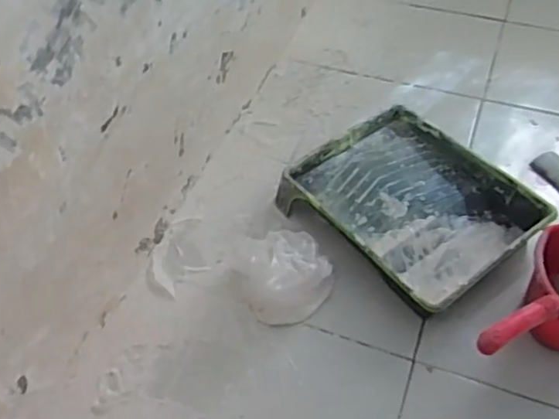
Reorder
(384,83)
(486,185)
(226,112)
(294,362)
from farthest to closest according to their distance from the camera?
(384,83) > (226,112) > (486,185) > (294,362)

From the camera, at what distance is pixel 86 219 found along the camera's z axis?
75.5cm

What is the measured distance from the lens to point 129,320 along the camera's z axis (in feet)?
2.825

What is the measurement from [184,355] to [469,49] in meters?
0.891

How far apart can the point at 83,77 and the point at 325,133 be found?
53.8 centimetres

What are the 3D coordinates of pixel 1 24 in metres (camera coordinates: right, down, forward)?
(-0.259, -0.173, 0.542)

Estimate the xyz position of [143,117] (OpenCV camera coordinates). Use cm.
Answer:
(-19.2, -12.9, 82.3)

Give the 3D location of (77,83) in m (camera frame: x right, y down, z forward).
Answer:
(-0.229, -0.143, 0.662)

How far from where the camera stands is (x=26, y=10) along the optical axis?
0.566m

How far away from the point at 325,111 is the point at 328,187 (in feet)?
0.770

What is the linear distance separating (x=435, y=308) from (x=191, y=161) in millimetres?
467

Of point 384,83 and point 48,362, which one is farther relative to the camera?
point 384,83

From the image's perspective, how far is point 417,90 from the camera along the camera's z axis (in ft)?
3.928

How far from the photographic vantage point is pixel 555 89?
1.196m

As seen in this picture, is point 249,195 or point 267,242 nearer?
point 267,242

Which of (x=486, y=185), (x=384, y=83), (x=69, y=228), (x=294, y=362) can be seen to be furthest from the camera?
(x=384, y=83)

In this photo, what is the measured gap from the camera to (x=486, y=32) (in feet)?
4.172

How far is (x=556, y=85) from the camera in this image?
3.923 ft

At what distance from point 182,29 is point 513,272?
603 millimetres

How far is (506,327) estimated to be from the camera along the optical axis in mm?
689

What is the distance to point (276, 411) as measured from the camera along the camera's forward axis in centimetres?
77.7

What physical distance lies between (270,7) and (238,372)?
0.729 metres

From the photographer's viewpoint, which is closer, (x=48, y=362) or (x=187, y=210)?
(x=48, y=362)
